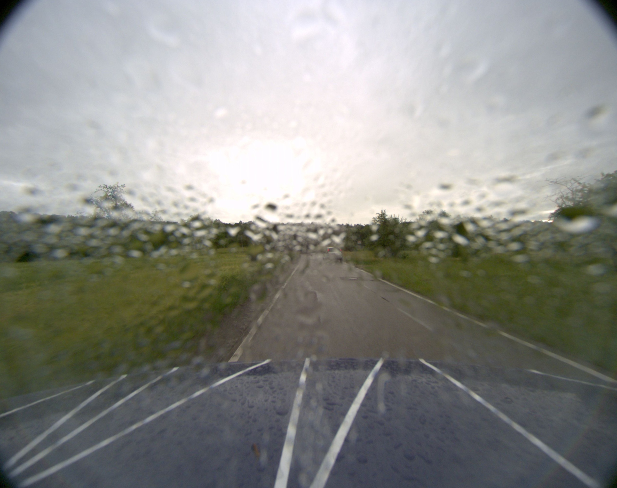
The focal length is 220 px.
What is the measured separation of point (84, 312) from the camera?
167 inches

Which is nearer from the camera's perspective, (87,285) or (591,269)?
(87,285)

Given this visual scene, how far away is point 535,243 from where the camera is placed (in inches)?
2326

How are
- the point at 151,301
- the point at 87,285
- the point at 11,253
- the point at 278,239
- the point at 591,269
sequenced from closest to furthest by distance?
the point at 151,301 → the point at 87,285 → the point at 591,269 → the point at 11,253 → the point at 278,239

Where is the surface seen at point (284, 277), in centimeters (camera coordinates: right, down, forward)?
(-131, 183, 1199)

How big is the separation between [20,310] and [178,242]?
6809cm

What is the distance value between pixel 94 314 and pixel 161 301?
111cm

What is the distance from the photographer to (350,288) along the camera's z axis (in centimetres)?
929

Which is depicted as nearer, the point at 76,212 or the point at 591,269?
the point at 591,269

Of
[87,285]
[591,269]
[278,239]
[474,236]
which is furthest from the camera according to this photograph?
[278,239]

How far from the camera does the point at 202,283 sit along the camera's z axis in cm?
665

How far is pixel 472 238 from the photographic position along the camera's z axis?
24.2m

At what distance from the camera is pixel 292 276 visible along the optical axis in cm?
1231

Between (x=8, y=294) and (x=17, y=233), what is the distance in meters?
34.7

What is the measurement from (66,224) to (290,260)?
9168cm

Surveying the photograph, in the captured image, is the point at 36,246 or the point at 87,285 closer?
the point at 87,285

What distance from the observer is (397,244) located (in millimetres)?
25879

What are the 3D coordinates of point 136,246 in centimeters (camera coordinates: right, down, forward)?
(-2841, 38, 3659)

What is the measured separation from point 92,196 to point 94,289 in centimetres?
2849

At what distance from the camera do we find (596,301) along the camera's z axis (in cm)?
546

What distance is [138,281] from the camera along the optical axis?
899 cm

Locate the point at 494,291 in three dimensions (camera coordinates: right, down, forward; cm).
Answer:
(597, 152, 701)

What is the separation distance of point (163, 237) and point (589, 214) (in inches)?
3063
